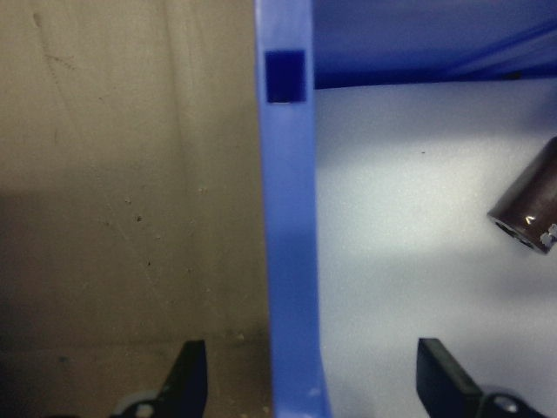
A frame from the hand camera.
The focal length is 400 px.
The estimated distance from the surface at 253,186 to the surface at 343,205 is 5.1 cm.
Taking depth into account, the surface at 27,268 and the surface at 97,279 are 4.0 cm apart.
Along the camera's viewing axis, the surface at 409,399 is 24.5 cm out.
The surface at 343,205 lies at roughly 22.4 cm from the camera.
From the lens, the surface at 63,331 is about 23.4 cm away.
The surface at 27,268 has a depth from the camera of 22.7 cm.
